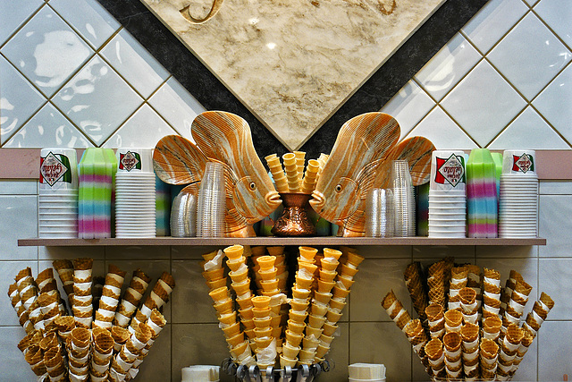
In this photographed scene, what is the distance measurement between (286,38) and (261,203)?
0.57 m

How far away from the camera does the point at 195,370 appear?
1.43m

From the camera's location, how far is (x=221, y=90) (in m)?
1.59

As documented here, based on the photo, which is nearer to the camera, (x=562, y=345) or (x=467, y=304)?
(x=467, y=304)

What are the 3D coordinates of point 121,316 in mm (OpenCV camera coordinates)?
(-480, 366, 1423)

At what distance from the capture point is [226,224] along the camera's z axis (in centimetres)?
142

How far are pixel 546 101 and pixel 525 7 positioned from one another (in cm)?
32

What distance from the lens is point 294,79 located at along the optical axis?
159 cm

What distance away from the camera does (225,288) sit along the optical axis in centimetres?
135

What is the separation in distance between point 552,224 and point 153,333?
4.30ft

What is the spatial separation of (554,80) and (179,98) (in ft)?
4.10

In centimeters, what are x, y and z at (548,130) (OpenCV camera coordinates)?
(87, -20, 162)

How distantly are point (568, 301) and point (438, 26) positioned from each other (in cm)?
100

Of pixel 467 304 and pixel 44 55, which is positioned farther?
pixel 44 55

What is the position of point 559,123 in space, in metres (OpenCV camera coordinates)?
(0.91, -0.22, 1.62)

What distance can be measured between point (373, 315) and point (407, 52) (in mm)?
869

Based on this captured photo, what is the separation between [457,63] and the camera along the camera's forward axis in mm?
1618

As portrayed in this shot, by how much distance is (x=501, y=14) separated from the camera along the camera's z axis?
63.8 inches

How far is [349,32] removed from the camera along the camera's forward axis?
1.59 metres

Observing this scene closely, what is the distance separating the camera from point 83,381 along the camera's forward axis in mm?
1297
